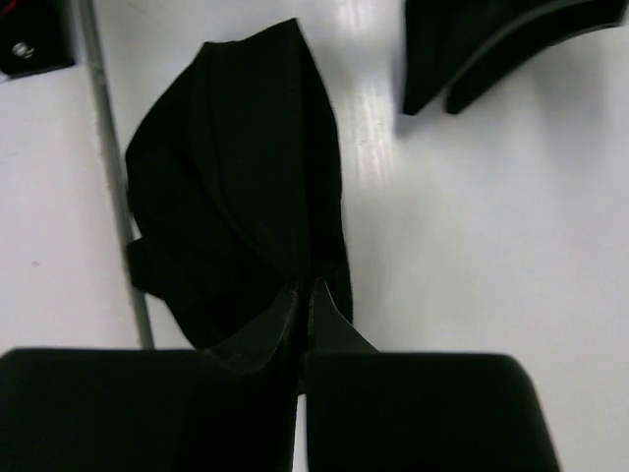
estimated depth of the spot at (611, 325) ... 32 centimetres.
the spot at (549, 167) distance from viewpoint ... 31 centimetres.
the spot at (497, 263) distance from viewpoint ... 32 centimetres.
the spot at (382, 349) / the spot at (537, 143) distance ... 22 centimetres.
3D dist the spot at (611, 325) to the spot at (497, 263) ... 11 centimetres.
